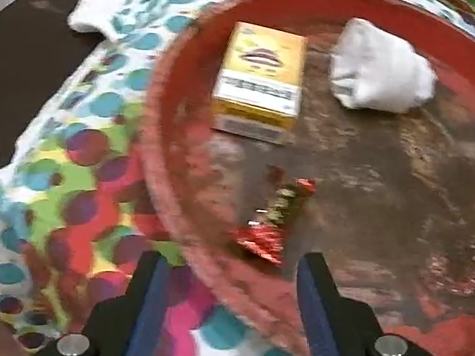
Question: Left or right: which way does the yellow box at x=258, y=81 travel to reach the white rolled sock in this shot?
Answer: Right

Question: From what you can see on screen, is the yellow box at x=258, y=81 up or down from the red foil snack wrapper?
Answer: Up

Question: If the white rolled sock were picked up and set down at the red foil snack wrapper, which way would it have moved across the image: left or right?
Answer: Left

